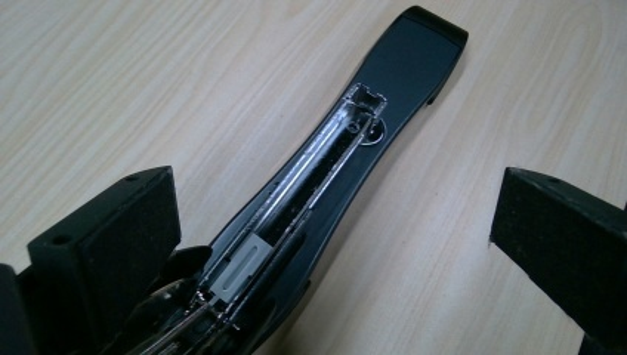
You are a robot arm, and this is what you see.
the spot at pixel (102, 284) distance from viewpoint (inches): 2.4
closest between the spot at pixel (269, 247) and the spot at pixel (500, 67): spot at pixel (269, 247)
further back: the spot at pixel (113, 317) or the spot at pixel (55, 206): spot at pixel (55, 206)
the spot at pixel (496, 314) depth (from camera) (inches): 6.5
